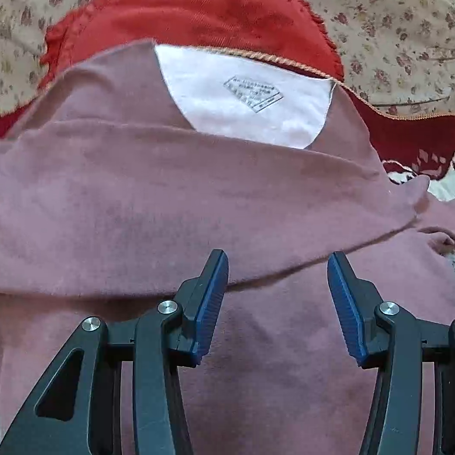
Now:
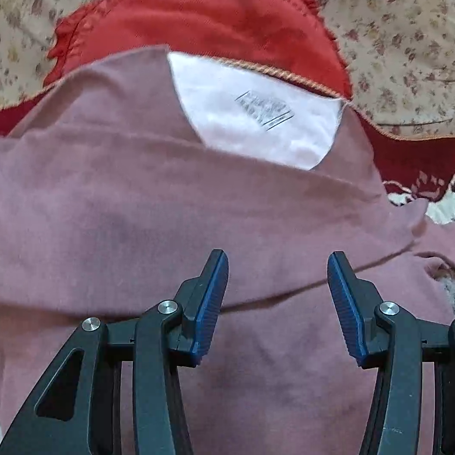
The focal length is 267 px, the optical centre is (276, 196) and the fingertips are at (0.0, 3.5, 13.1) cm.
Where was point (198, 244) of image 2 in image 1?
[192, 226]
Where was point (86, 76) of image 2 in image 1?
[77, 74]
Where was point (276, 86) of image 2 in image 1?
[264, 70]
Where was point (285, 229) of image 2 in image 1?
[282, 208]
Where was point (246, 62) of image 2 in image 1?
[232, 49]
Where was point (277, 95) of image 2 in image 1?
[265, 78]
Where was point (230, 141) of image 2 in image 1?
[220, 124]
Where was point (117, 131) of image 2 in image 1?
[108, 123]
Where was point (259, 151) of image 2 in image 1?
[250, 132]
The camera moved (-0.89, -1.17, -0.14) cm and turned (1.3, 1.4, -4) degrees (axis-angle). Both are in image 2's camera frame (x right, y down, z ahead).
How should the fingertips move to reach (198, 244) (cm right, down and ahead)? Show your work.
In image 1: (192, 226)
Lens distortion: small
Without the rotation = (192, 226) rotated by (-1.3, -1.4, 4) degrees = (182, 226)
Shift in y = 226 − 244 = -18 px
Pixels from centre = 226 − 196 = 30 px
Depth = (focal length × move down − pixels from centre × move ahead) ÷ shift = (267 × (-1.17) − 30 × (-0.14)) ÷ (-18) = (-312.39 − (-4.2)) ÷ (-18) = -308.19 ÷ (-18) = 17.1 cm
Right of the camera ≈ -5.2 cm
Down from the camera ≈ 3.2 cm
From the fingertips = (right, down, depth) − fingertips = (-5.2, 3.2, 17.1) − (0.0, 3.5, 13.1) = (-5.2, -0.3, 4.0) cm
Is that point where the fingertips would close? no
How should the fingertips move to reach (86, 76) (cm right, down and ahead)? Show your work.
In image 1: (77, 74)
Lens distortion: too large to triangulate
Estimated depth ≈ 15.4 cm
Right of the camera ≈ -14.9 cm
Down from the camera ≈ -9.4 cm
From the fingertips = (right, down, depth) − fingertips = (-14.9, -9.4, 15.4) − (0.0, 3.5, 13.1) = (-14.9, -12.9, 2.3) cm
Is that point where the fingertips would close? no
